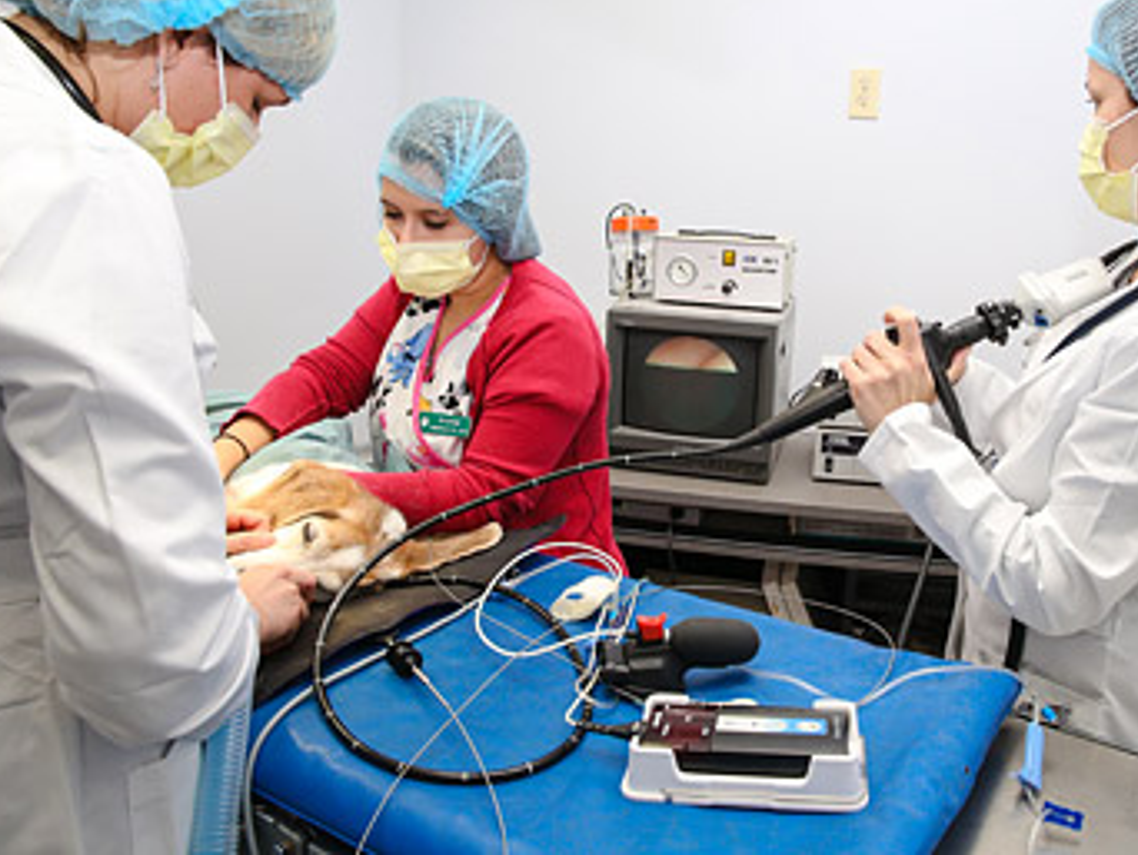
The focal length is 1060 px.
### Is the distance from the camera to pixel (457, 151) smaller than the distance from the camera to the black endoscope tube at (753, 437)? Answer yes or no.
no

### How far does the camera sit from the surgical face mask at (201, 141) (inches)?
The camera is 39.8 in from the surgical face mask at (201, 141).

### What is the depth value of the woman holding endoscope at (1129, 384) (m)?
Somewhere near 1.030 m.

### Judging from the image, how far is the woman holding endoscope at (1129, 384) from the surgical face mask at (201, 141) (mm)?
I get 924 mm.

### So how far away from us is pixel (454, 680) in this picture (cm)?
Roughly 97.1 cm.

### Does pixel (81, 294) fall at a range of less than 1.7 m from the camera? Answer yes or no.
yes

